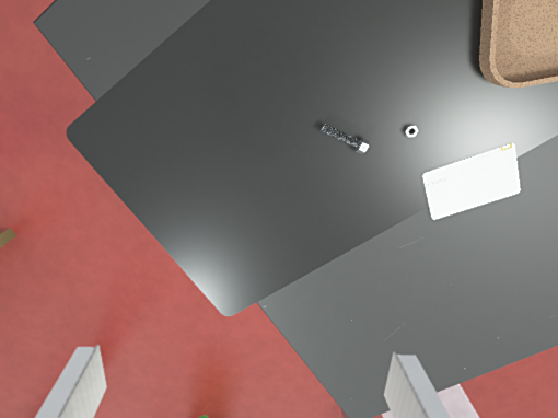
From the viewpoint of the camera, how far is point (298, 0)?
345 mm

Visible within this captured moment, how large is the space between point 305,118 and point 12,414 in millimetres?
2249

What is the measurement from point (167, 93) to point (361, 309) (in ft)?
1.072

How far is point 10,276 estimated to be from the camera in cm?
145.6

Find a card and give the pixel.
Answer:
(473,182)

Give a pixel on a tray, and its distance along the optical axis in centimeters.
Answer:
(547, 15), 35.8 centimeters

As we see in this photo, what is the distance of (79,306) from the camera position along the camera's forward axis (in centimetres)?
152.2

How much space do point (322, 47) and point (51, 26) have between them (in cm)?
24.8

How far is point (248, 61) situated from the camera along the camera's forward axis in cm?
36.0

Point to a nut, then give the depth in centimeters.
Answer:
(414,132), 38.9 centimeters

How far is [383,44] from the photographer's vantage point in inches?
14.24

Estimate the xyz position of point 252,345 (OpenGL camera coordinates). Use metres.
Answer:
(-0.118, -0.593, -1.623)

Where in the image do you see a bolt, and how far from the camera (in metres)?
(347, 138), 0.381 metres

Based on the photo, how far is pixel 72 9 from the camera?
33.6cm

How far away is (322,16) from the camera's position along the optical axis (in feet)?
1.151

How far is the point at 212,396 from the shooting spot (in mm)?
1731

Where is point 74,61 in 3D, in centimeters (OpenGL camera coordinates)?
(-19.4, 14.0, -35.2)
